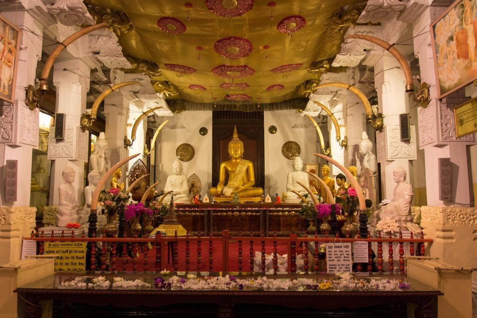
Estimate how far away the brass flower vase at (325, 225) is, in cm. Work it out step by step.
Edges: (325, 216), (325, 234)
Physical span ≈ 23.4 cm
Apparent span = 234 − 216 = 18 px
Focal length ≈ 360 px
Distance from the camera = focal length × physical span / apparent span = 360 × 23.4 / 18 = 468.0 cm
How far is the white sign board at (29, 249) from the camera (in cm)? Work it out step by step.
Edges: (24, 239), (24, 259)
Physical span ≈ 21.6 cm
Apparent span = 259 − 239 = 20 px
Distance from the camera = focal length × physical span / apparent span = 360 × 21.6 / 20 = 388.8 cm
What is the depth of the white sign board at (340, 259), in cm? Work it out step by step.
Edges: (338, 242), (338, 273)
Physical span ≈ 31.1 cm
Apparent span = 273 − 242 = 31 px
Distance from the camera = focal length × physical span / apparent span = 360 × 31.1 / 31 = 361.2 cm
